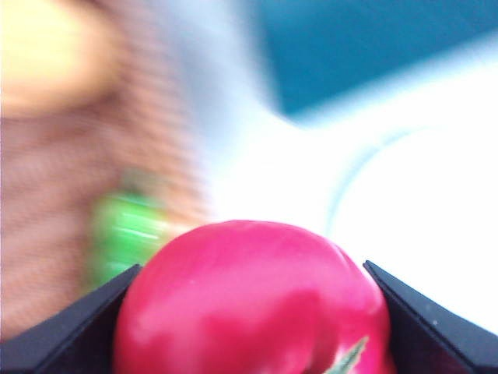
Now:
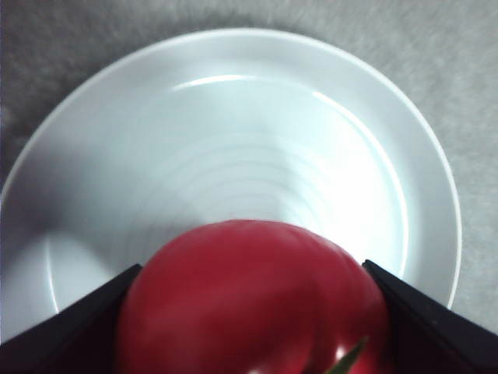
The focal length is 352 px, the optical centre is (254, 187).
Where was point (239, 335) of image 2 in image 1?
moved
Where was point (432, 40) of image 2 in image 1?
out of view
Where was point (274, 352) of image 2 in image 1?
moved
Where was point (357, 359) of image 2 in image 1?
on the gripper
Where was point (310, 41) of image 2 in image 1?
out of view
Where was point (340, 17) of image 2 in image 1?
out of view
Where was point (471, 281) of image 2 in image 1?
out of view
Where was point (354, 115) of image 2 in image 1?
out of view
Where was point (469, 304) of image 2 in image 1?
out of view
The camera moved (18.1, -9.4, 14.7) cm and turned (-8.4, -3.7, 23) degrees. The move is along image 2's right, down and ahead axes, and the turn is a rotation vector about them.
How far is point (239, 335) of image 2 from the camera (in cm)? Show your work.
Match in image 1: it moved, so can't triangulate
Depth by eye: about 7.2 cm
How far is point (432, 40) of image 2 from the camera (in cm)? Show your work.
Match in image 1: out of view, so can't triangulate
Depth by eye: about 16.0 cm
